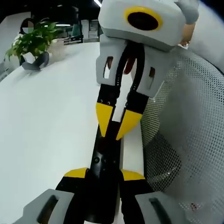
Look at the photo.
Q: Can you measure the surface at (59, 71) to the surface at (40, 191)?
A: 414 millimetres.
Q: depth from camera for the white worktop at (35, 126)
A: 158 millimetres.
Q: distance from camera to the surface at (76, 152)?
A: 134 millimetres.
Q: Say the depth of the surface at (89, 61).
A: 425 millimetres.
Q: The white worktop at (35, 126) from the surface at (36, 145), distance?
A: 49 millimetres.
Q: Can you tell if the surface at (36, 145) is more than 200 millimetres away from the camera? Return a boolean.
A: False
